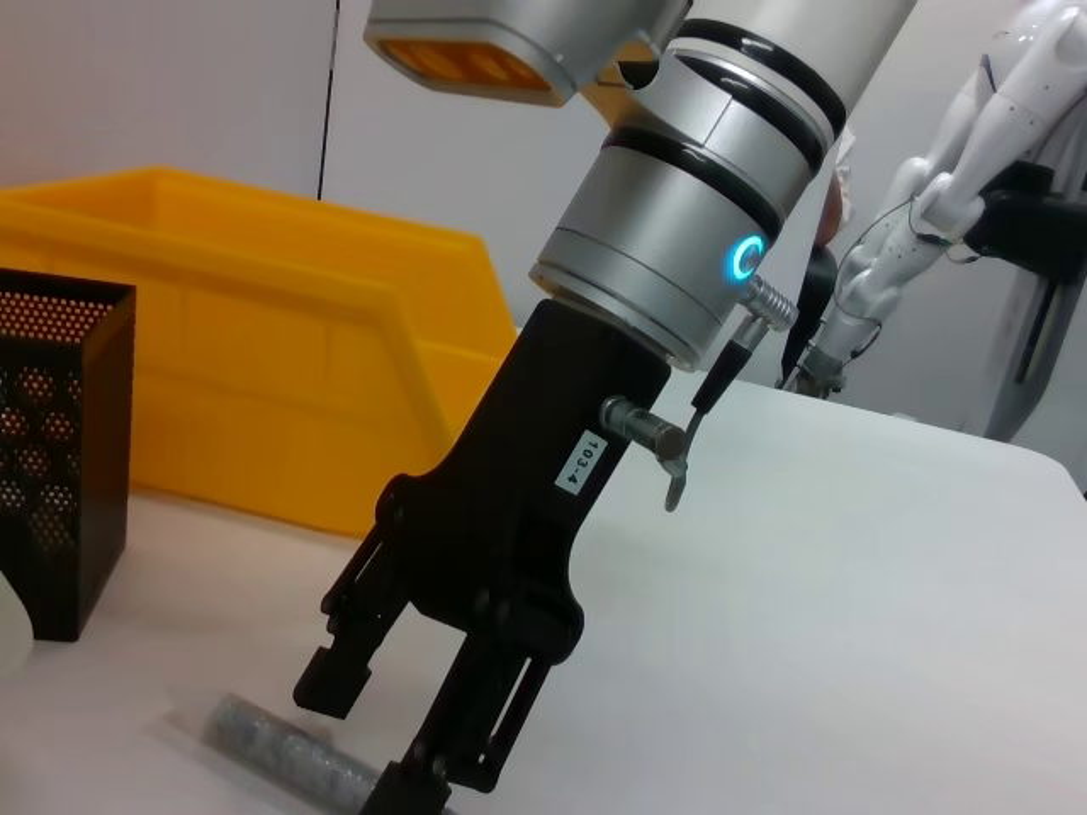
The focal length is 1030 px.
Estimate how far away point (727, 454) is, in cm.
65.3
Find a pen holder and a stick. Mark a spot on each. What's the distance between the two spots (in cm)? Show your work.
Pen holder: at (58, 452), depth ≈ 33.5 cm
Stick: at (281, 749), depth ≈ 31.3 cm
Gap in the image plane ≈ 11.7 cm
Depth gap = 33.5 − 31.3 = 2.2 cm
Total distance = √(gap in the image plane² + depth gap²) = √(11.7² + 2.2²) = 11.9 cm
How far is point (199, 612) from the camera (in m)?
0.39
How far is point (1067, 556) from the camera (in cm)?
59.2
